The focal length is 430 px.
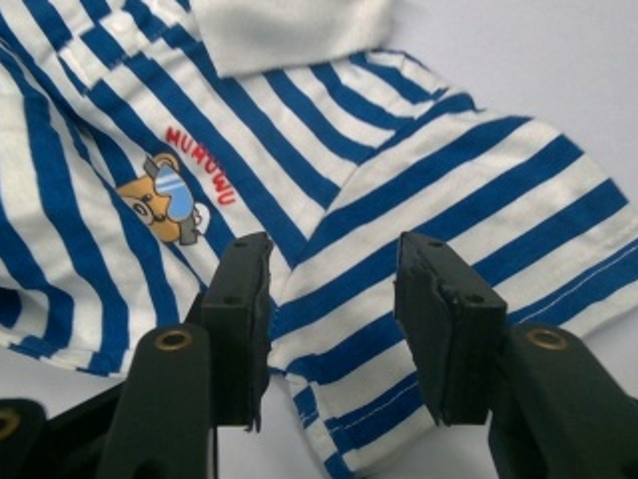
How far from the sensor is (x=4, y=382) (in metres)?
0.137

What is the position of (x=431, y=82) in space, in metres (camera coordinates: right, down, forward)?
(0.044, -0.062, 0.173)

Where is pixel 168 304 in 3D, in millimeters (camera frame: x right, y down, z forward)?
(-47, 20, 134)

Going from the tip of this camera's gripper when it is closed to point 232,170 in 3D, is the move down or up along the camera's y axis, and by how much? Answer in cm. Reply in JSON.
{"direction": "up", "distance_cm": 3.2}

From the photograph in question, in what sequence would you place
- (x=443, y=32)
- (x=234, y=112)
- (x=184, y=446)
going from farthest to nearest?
(x=443, y=32)
(x=234, y=112)
(x=184, y=446)

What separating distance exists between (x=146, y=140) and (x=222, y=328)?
0.120 meters

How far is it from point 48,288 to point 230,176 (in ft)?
0.236

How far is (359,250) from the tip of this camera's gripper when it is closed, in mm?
35

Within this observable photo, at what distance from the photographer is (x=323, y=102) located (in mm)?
173

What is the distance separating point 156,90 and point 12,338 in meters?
0.101

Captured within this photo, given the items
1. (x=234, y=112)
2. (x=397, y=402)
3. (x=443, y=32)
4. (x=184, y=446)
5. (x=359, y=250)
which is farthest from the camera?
(x=443, y=32)

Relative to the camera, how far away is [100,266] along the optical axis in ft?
0.462

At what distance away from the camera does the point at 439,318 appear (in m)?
0.077

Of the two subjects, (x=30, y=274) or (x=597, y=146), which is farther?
(x=597, y=146)

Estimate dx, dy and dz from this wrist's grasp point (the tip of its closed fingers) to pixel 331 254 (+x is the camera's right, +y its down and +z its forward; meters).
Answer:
(0.001, -0.001, 0.034)

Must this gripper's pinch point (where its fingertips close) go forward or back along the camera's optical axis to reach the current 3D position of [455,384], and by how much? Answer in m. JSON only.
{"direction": "back", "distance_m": 0.039}

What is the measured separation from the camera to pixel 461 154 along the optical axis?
0.514 feet

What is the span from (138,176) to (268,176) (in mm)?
50

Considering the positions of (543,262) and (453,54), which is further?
(453,54)

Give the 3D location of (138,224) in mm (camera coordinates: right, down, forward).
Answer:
(-63, -5, 149)

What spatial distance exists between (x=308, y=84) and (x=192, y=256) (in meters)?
0.083

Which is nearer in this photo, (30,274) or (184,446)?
(184,446)

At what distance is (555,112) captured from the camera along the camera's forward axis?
16.7 centimetres

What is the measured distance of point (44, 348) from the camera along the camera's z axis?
0.425 ft

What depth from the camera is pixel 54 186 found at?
5.39 inches

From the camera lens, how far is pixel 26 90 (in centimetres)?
15.2

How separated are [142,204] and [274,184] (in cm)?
5.0
